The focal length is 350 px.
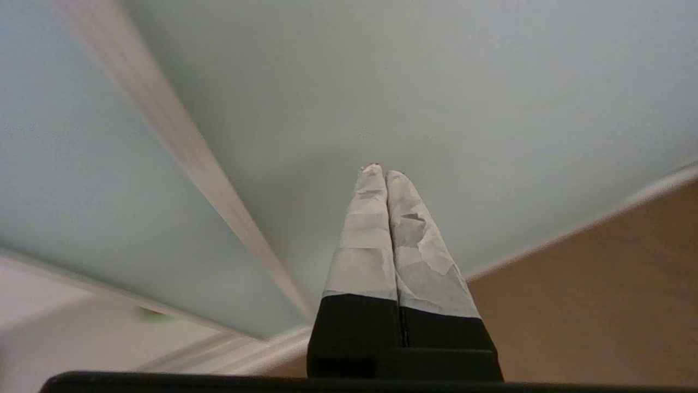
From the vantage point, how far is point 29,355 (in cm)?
74.6

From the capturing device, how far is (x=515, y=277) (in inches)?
39.97

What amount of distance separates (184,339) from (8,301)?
0.413 metres

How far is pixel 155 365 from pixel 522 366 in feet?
2.880

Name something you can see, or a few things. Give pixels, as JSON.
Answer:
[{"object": "pale grey-green sliding wardrobe door", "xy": [409, 82]}]

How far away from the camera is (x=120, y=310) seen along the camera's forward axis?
803 millimetres

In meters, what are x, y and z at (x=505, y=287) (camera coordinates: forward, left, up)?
(0.997, -0.438, -0.257)

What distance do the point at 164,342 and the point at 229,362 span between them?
15.3cm

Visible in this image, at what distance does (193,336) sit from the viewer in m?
0.791

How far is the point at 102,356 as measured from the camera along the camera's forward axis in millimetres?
756

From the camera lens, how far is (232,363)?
779 mm

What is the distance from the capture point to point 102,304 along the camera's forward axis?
0.805m

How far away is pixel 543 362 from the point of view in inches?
35.58

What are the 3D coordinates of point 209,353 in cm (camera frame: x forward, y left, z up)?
(78.2, 31.8, -35.0)

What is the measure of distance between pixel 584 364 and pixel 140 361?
1.049 m
